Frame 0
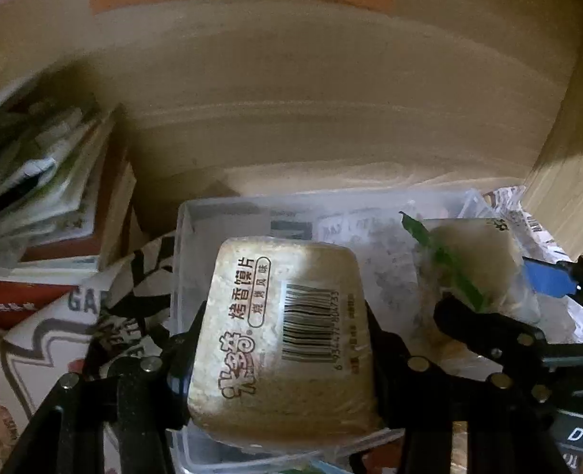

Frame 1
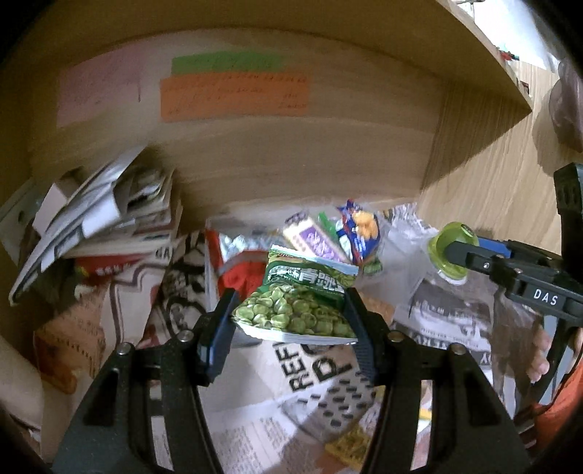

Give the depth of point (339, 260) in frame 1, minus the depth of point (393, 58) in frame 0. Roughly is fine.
6 centimetres
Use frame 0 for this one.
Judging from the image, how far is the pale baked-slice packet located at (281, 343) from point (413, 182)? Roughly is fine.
27 centimetres
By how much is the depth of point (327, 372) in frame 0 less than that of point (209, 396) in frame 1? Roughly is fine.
9 centimetres
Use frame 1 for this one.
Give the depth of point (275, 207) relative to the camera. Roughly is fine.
38 centimetres
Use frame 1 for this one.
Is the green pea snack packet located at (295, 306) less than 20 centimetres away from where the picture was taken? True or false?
True
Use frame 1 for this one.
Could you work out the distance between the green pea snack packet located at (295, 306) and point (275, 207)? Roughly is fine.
29 centimetres
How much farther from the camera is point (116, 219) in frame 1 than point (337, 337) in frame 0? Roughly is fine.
6 centimetres
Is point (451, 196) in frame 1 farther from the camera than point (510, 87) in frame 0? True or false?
True
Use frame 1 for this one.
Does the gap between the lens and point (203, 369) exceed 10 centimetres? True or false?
False
